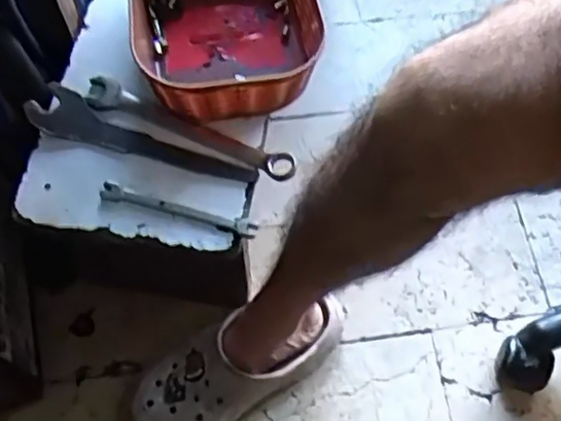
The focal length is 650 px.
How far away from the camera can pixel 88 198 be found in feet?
1.839

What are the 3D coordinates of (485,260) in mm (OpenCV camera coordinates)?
(251, 62, 790)

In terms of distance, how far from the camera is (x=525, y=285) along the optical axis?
785 millimetres

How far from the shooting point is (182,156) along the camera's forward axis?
57.9 cm

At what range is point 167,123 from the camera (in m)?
0.590

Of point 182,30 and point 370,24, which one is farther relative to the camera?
point 370,24

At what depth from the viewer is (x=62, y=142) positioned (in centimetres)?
58.2

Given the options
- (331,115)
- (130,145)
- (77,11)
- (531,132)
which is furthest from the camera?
(331,115)

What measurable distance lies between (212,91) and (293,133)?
1.044ft

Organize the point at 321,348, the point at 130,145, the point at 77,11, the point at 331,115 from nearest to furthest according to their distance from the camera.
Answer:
the point at 130,145 < the point at 77,11 < the point at 321,348 < the point at 331,115

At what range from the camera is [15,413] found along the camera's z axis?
0.717m

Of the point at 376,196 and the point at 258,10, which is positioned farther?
the point at 258,10

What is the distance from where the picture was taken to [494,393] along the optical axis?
28.67 inches

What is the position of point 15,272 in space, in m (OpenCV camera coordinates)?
(-0.289, 0.068, 0.730)

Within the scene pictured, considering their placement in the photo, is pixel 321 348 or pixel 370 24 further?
pixel 370 24

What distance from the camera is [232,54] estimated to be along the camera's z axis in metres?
0.631

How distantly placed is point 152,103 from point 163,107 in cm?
1.1

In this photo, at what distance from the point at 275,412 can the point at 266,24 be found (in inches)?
16.06

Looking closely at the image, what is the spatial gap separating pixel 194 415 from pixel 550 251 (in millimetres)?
466

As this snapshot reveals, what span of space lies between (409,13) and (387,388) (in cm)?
54.5

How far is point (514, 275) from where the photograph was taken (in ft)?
2.585

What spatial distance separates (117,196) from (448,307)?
1.379ft

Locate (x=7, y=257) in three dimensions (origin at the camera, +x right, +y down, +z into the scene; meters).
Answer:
(-0.295, 0.051, 0.723)
